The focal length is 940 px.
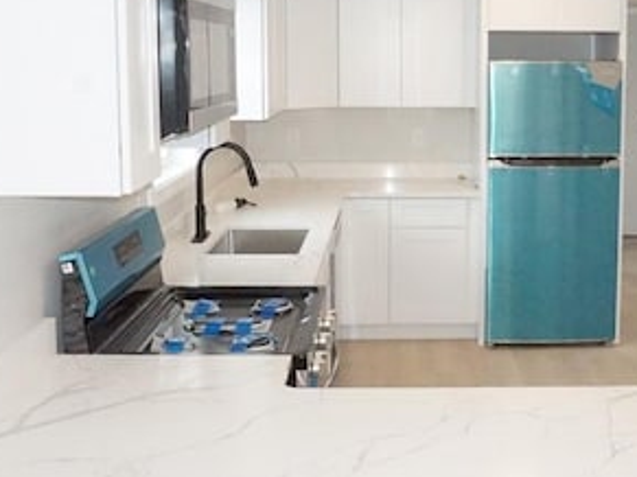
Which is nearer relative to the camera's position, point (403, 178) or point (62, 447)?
point (62, 447)

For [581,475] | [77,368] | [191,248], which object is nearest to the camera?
[581,475]

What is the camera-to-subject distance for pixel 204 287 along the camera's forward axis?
9.76 ft

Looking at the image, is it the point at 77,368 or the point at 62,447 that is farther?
the point at 77,368

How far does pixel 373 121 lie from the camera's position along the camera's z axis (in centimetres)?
542

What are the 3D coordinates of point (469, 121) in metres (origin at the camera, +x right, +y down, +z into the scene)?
(0.88, -0.68, 5.38)

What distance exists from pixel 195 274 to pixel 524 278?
2.13 metres

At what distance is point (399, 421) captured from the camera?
5.83 ft

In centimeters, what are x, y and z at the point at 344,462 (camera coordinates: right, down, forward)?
(5, 37, 162)

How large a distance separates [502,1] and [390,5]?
0.67 meters

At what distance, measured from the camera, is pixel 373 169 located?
5.46m

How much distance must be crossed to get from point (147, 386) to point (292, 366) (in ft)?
1.22

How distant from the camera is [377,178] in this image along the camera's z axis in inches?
213

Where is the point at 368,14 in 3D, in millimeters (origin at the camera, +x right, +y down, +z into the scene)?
(267, -1196, 4949)

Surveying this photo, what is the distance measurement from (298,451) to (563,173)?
3251mm

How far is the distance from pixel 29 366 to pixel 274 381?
55 cm

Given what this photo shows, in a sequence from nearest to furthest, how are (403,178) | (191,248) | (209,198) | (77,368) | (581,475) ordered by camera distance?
(581,475), (77,368), (191,248), (209,198), (403,178)

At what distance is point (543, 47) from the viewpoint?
519 cm

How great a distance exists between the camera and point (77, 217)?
254 cm

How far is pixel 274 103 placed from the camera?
4.25 m

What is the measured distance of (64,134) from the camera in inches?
75.4

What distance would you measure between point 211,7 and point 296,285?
38.4 inches

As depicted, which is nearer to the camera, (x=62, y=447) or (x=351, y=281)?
(x=62, y=447)
